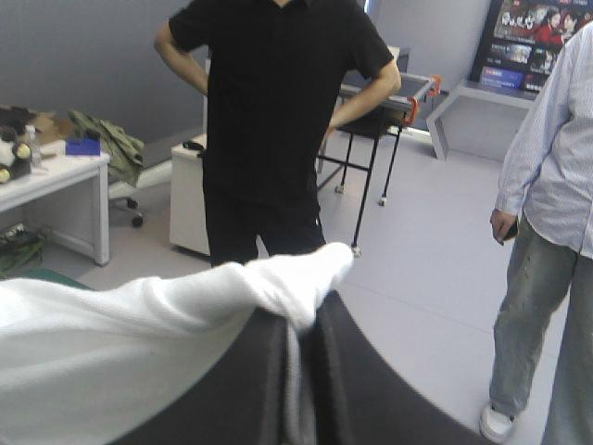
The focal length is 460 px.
Straight-line distance, point (301, 149) to point (110, 137) (m)? Digits only. 1.63
Depth of point (418, 31) from the viewer (m)? Digits only. 4.27
In terms of distance from the camera, does point (301, 149) exceed point (252, 410)? Yes.
quick check: point (110, 137) or point (261, 65) closer to cam? point (261, 65)
Estimate how far from the lens point (431, 303) is. Answer in m. Digits only. 2.42
Range to point (62, 102) (m)? Digits only. 2.59
